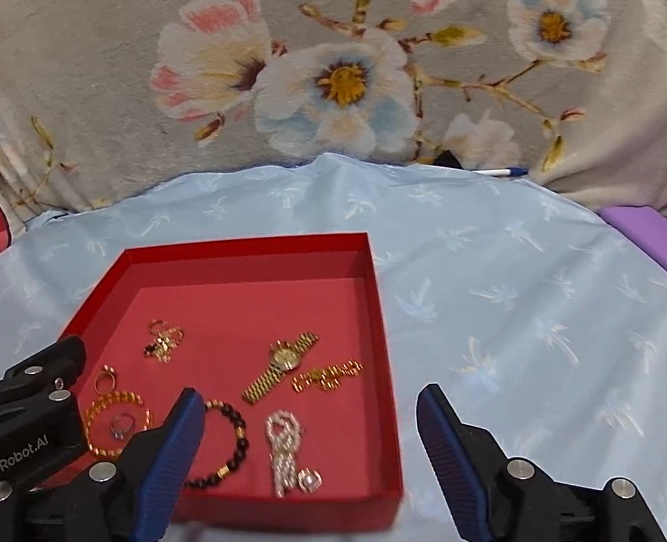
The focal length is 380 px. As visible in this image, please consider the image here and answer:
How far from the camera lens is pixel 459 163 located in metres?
0.539

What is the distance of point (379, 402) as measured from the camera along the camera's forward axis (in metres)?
0.231

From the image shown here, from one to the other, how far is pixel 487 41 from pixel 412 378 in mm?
433

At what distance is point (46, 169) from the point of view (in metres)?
0.505

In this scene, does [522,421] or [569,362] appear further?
[569,362]

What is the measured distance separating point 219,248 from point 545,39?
495 millimetres

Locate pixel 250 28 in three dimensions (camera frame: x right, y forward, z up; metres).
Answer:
(-0.099, 0.406, 0.308)

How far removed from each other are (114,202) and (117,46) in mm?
270

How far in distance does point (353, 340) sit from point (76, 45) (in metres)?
0.537

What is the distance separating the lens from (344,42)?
423 millimetres

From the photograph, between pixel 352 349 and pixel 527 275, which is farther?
pixel 527 275

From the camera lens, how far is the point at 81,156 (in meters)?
0.500

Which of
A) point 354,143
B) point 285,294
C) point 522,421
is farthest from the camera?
point 354,143

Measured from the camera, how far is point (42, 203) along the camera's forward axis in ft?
1.788

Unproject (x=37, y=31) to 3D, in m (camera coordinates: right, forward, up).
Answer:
(-0.417, 0.346, 0.362)

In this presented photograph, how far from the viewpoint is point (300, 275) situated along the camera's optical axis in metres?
0.362

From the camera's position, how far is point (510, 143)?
512 mm

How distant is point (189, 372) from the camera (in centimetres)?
27.1

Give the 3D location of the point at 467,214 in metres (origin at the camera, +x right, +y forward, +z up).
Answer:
(0.155, 0.424, 0.067)

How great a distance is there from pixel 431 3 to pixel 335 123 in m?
0.219

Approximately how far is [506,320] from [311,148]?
36.6 cm

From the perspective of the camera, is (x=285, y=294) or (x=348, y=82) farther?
(x=348, y=82)

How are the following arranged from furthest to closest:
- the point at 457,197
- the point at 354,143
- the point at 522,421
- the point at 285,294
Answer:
the point at 354,143
the point at 457,197
the point at 285,294
the point at 522,421
